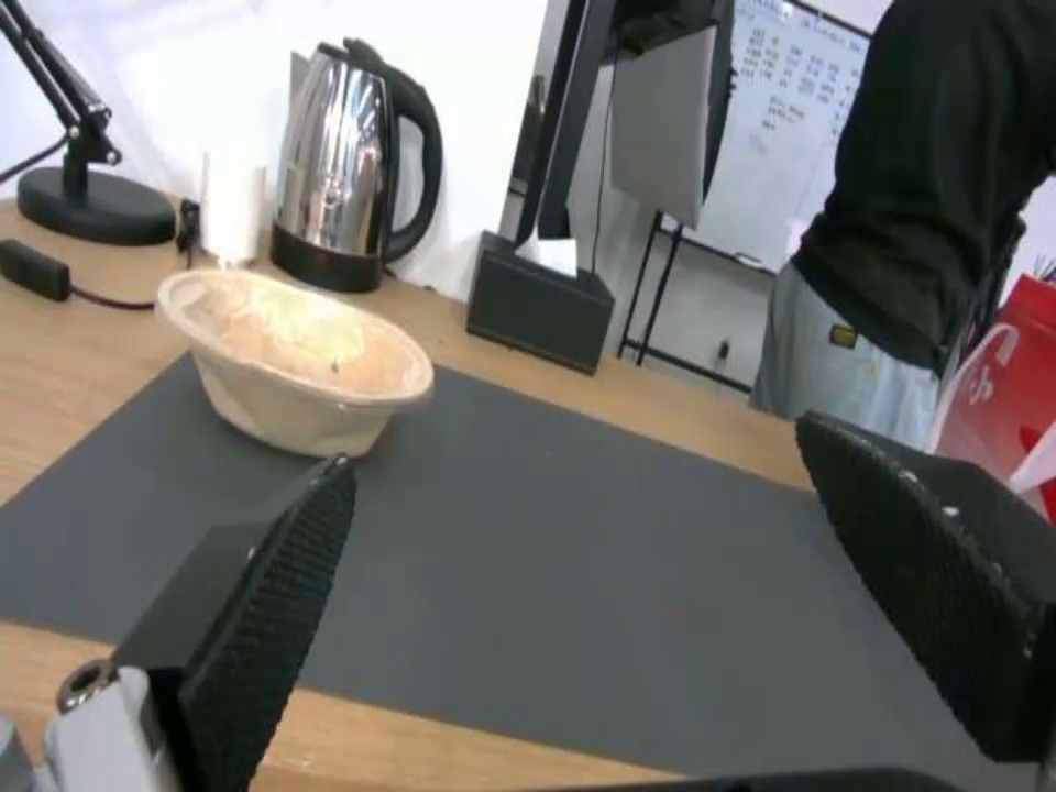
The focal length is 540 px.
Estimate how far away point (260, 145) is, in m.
0.774
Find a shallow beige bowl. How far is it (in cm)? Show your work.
Position in the image: (320, 361)
Opposite edges: (260, 439), (312, 292)
Size in the image = √((312 − 260)² + (439 − 292)²) = 156 px
Actual size ≈ 12.9 cm
Depth = focal length × actual size ÷ size in the image = 540 × 12.9 ÷ 156 = 44.7 cm
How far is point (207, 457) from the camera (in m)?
0.376
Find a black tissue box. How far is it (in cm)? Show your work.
Position in the image: (540, 311)
Opposite edges: (473, 280), (607, 327)
Size in the image = √((607 − 473)² + (327 − 280)²) = 142 px
Actual size ≈ 19.7 cm
Depth = focal length × actual size ÷ size in the image = 540 × 19.7 ÷ 142 = 74.9 cm
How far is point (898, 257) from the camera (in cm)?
103.7
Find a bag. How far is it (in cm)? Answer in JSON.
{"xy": [996, 419], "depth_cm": 51.8}
